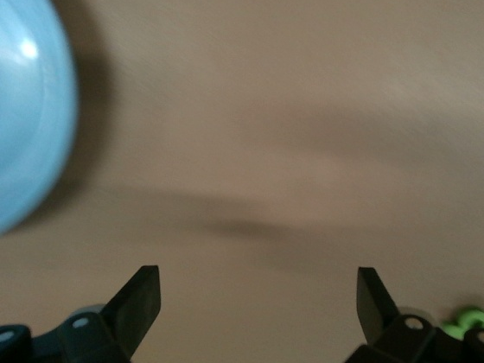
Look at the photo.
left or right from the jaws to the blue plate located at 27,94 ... left
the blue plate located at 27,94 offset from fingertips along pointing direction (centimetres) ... 4
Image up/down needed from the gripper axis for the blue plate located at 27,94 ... up
